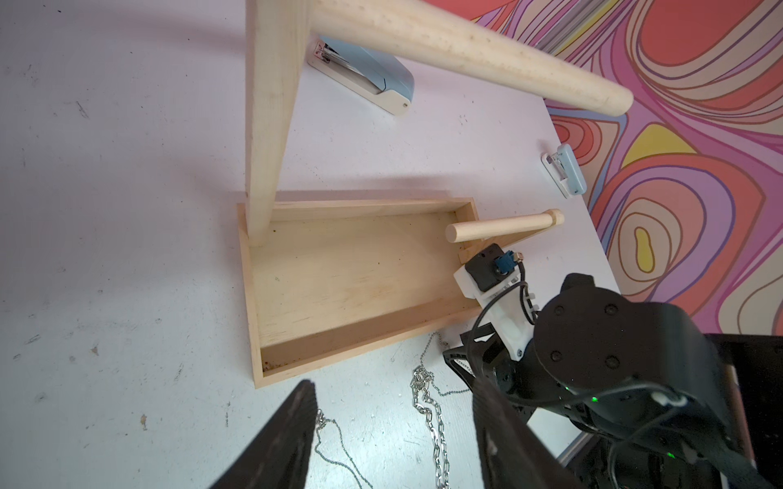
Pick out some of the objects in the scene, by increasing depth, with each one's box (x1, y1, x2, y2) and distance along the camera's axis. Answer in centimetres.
1. wooden box with pegs: [238, 0, 633, 388], 30.2 cm
2. silver metal chain: [410, 332, 469, 489], 32.7 cm
3. blue stapler: [307, 37, 414, 115], 37.5 cm
4. blue stapler: [541, 144, 586, 198], 57.2 cm

